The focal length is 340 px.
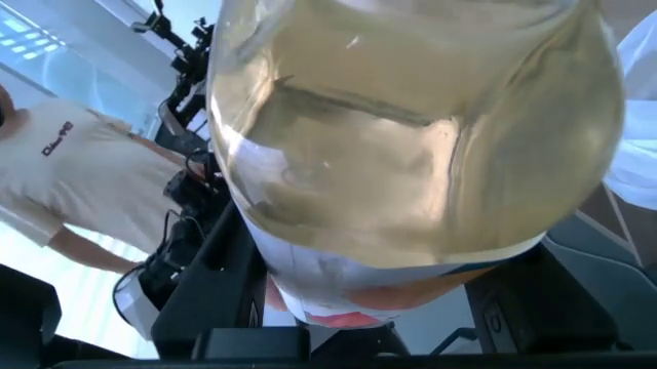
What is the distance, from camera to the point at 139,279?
0.563 m

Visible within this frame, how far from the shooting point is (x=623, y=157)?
35.4 cm

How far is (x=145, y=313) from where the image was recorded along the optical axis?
0.556 metres
